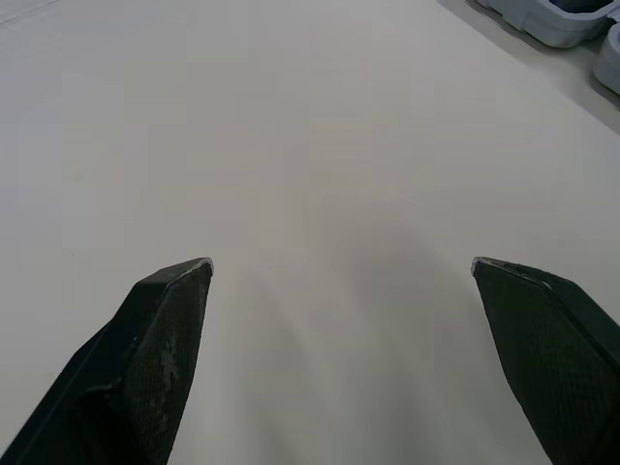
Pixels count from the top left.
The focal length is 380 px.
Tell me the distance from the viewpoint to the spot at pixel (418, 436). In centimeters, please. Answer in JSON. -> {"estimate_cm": 11.0}
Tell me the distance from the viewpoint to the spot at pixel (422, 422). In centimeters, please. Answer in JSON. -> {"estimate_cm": 11.1}
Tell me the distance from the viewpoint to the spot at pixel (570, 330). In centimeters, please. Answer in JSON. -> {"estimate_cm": 6.4}
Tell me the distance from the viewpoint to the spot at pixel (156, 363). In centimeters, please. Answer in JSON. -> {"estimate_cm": 6.4}
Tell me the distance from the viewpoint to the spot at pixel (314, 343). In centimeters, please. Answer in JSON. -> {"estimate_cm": 13.6}
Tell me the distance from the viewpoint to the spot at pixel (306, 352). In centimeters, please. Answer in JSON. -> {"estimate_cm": 13.4}
